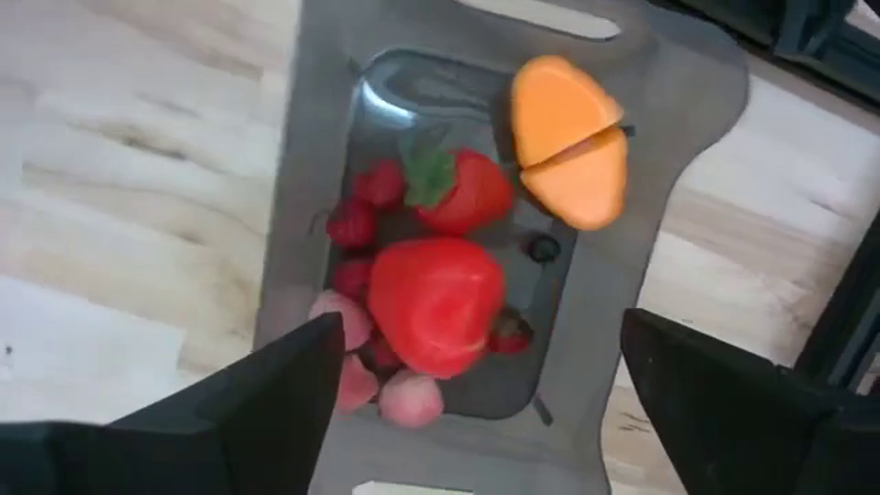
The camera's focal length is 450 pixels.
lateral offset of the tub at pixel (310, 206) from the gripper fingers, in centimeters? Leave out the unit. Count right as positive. -7.4
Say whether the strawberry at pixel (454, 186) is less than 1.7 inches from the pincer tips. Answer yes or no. no
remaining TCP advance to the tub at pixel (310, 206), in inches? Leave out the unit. 4.4
